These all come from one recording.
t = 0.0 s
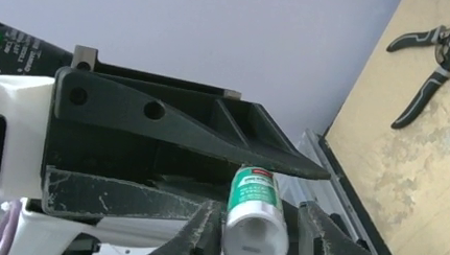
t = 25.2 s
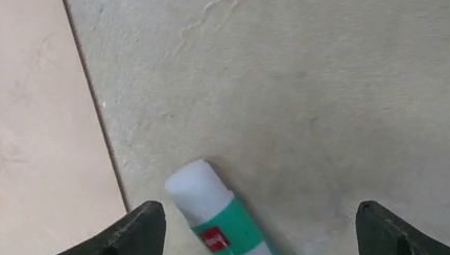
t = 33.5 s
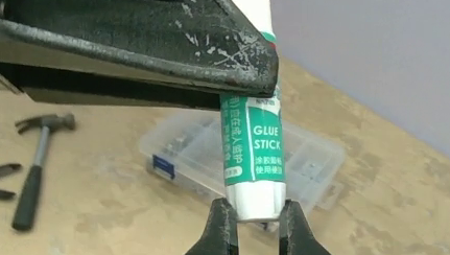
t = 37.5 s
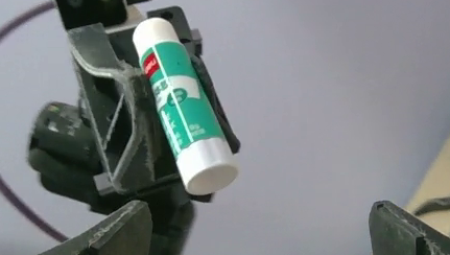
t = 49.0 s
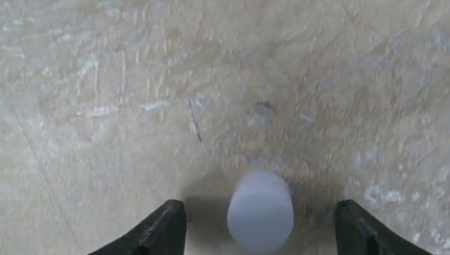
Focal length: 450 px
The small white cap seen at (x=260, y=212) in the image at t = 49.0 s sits 5.1 inches from the camera.
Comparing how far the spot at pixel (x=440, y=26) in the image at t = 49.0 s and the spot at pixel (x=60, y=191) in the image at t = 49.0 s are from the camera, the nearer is the spot at pixel (x=440, y=26) in the image at t = 49.0 s.
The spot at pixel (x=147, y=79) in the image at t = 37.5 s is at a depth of 7.2 inches.
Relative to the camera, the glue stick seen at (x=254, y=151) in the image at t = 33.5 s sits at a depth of 5.4 inches.
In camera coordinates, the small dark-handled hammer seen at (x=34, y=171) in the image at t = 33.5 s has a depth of 20.1 inches.
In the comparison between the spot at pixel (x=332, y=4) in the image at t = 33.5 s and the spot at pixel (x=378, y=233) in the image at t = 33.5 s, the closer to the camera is the spot at pixel (x=378, y=233) in the image at t = 33.5 s.
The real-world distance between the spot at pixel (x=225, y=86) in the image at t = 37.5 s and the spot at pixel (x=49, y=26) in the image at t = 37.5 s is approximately 11.1 inches.
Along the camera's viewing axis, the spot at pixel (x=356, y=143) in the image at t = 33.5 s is 23.2 inches out.
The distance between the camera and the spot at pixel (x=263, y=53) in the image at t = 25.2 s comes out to 6.0 inches.
